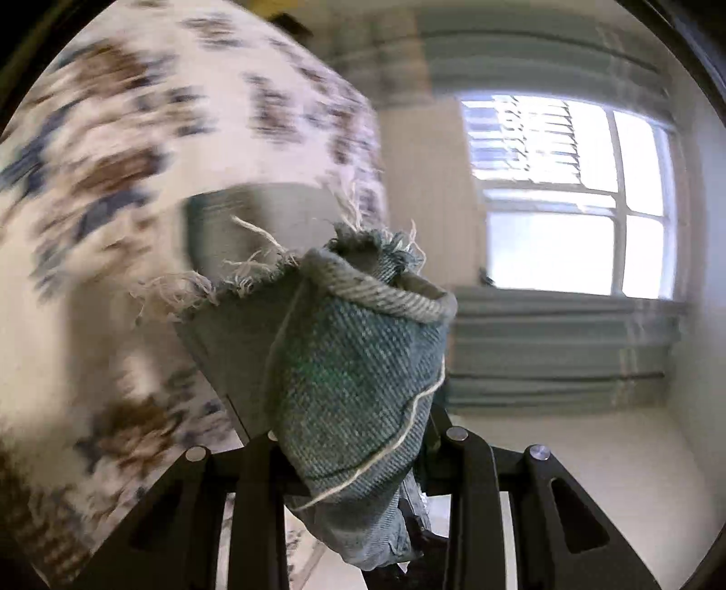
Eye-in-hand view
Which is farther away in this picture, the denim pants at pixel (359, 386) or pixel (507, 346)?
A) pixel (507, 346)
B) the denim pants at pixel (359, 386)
A
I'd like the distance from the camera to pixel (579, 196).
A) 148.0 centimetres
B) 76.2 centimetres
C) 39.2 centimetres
A
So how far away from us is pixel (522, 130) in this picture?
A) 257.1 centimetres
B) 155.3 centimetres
B
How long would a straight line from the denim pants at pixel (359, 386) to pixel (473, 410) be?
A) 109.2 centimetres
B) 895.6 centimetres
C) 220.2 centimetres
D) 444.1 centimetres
C
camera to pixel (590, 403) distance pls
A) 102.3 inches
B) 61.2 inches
B
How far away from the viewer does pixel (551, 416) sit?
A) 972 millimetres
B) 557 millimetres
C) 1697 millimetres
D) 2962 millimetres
C
